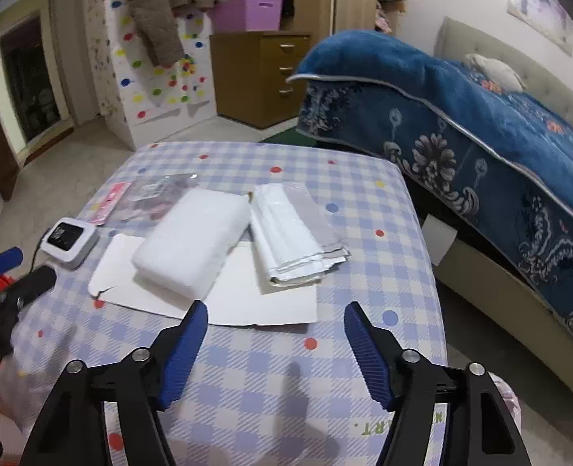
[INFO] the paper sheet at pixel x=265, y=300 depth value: 0.19 meters
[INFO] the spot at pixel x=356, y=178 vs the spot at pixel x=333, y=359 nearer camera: the spot at pixel x=333, y=359
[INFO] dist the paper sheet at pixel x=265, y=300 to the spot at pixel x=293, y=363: 0.06 meters
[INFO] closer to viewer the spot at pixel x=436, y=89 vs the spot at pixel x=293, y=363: the spot at pixel x=293, y=363
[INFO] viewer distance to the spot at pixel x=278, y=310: 0.19 meters
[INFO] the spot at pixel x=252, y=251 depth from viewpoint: 0.23 meters
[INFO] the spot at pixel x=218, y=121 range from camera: 1.47 meters
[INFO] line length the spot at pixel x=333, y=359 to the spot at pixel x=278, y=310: 0.06 meters
